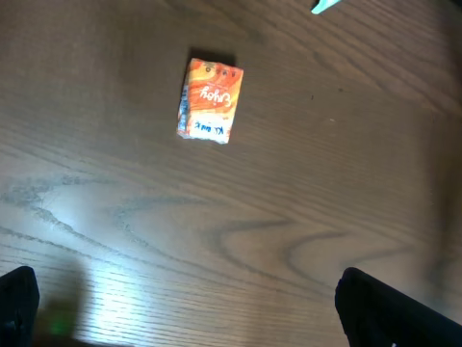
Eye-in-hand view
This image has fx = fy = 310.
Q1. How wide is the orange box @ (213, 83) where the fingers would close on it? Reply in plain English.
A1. Maybe 5 centimetres.

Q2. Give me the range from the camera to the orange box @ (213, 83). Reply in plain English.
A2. Approximately 30 centimetres.

